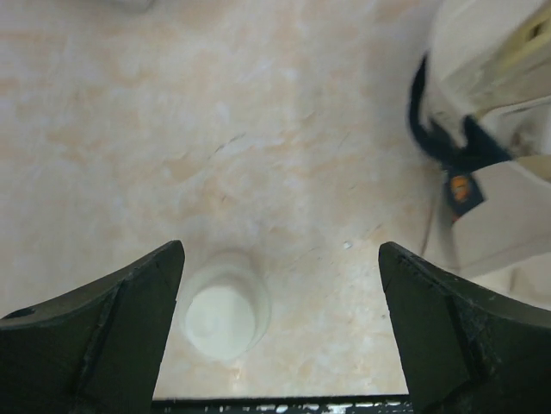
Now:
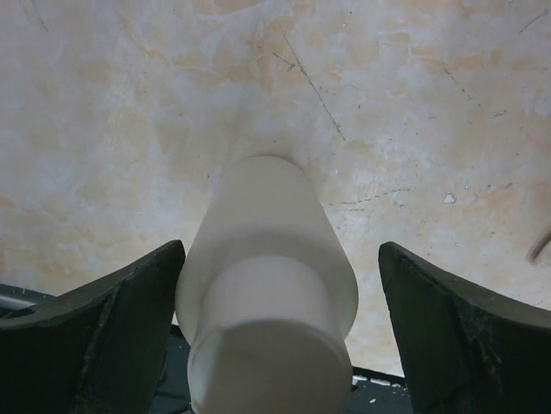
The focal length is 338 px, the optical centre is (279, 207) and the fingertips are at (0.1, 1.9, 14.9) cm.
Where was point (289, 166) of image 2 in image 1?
[239, 255]
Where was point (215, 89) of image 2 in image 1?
[184, 222]
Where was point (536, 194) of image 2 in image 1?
[400, 224]
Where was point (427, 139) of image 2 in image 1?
[317, 214]
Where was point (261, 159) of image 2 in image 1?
[219, 254]
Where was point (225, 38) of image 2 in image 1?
[183, 194]
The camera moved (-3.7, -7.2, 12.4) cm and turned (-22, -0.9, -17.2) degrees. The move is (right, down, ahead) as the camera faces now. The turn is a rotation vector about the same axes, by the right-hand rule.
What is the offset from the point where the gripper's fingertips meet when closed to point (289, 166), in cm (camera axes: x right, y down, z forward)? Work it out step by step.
In image 1: (239, 255)
Lens distortion: small
With the camera's turn undone = (239, 255) rotated by (22, 0.9, 17.2) degrees = (251, 111)
Disparity in y = 111 - 166 = -55 px
Pixels from centre = 111 - 207 = -96 px
Depth = (focal length · move down - pixels from centre · move ahead) / disparity = (338 · (-7.2) - (-96) · 12.4) / (-55) = (-2433.6 - (-1190.4)) / (-55) = -1243.2 / (-55) = 22.6 cm
Right of the camera = (x - centre x) · depth / focal length = (289 - 279) · 22.6 / 338 = 0.7 cm
Down from the camera = (y - centre y) · depth / focal length = (166 - 207) · 22.6 / 338 = -2.7 cm
Offset = (right, down, depth) - fingertips = (0.7, -2.7, 22.6) - (0.1, 1.9, 14.9) = (0.6, -4.6, 7.7) cm
Would the fingertips close on that exact spot? no
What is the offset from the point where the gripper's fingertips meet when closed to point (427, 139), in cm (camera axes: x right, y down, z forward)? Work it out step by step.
In image 1: (317, 214)
Lens distortion: small
With the camera's turn undone = (317, 214) rotated by (22, 0.9, 17.2) degrees = (341, 94)
Disparity in x = 341 - 427 = -86 px
Pixels from centre = 341 - 279 = 62 px
Depth = (focal length · move right - pixels from centre · move ahead) / disparity = (338 · (-3.7) - 62 · 12.4) / (-86) = (-1250.6 - 768.8) / (-86) = -2019.4 / (-86) = 23.5 cm
Right of the camera = (x - centre x) · depth / focal length = (427 - 279) · 23.5 / 338 = 10.3 cm
Down from the camera = (y - centre y) · depth / focal length = (139 - 207) · 23.5 / 338 = -4.7 cm
Offset = (right, down, depth) - fingertips = (10.3, -4.7, 23.5) - (0.1, 1.9, 14.9) = (10.2, -6.6, 8.6) cm
Would the fingertips close on that exact spot? no
